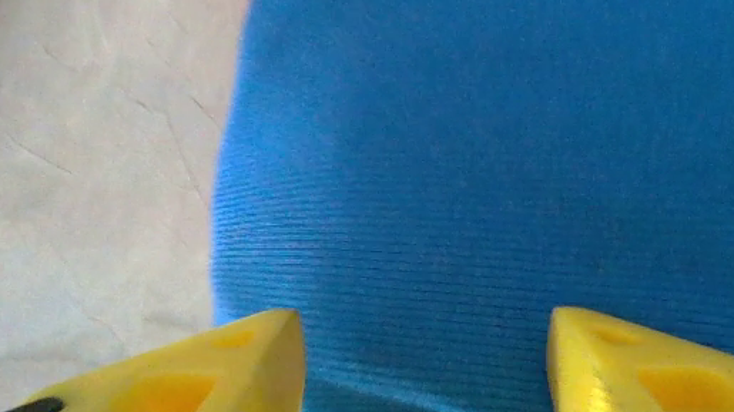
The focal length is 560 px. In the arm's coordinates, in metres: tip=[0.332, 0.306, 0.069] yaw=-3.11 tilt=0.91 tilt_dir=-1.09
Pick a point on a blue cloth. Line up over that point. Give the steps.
Blue cloth: at (559, 47)
Going straight down, the gripper lands at: (455, 336)
Gap right in the picture ≈ 0.022 m
Gap up in the picture ≈ 0.056 m
Picture right, in the arm's axes = (cos(yaw), sin(yaw)) = (cos(-3.11), sin(-3.11)) = (-1.000, -0.032)
Picture up, in the arm's axes = (-sin(yaw), cos(yaw)) = (0.032, -1.000)
Move = gap right · picture right + gap up · picture up = 0.022 · (-1.000, -0.032) + 0.056 · (0.032, -1.000) = (-0.020, -0.057) m
New position = tip + move = (0.332, 0.306) + (-0.020, -0.057) = (0.312, 0.249) m
Distance to move = √((-0.020)² + (-0.057)²) = 0.060 m
Lined up to begin with (within 0.02 m)? 0.060 ≥ 0.02, so no
